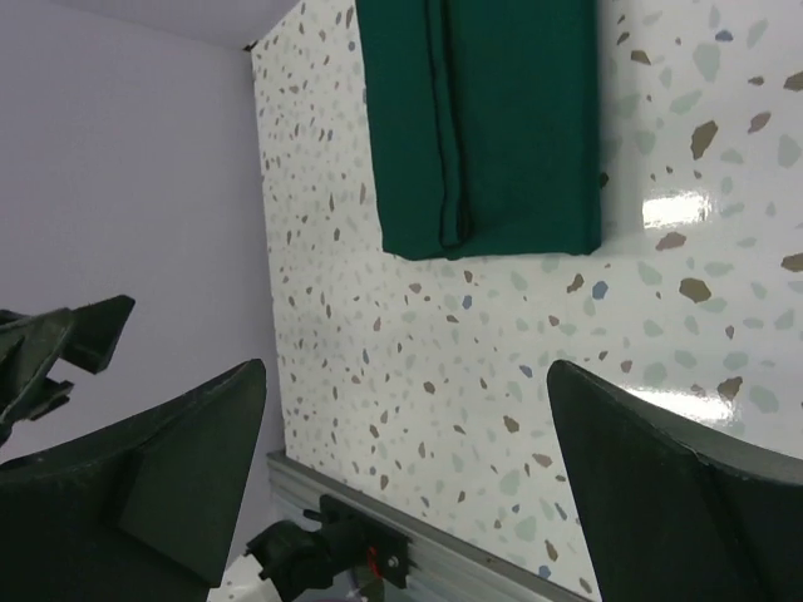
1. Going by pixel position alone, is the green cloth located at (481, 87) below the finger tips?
No
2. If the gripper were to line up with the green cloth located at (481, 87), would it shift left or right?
Right
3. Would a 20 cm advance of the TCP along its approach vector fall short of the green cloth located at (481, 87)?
Yes
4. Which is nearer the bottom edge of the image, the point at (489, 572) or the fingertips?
The point at (489, 572)
